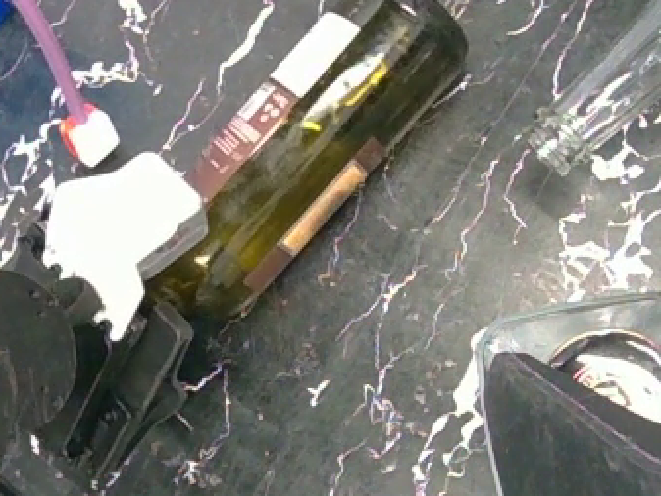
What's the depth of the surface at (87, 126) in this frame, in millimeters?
About 495 mm
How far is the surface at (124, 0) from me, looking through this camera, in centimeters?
About 56.1 cm
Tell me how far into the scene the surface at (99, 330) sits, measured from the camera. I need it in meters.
About 0.353 m
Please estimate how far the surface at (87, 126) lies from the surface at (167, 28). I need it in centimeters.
About 9.6 cm
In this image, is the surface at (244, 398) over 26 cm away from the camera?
Yes
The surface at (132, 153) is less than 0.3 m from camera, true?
No
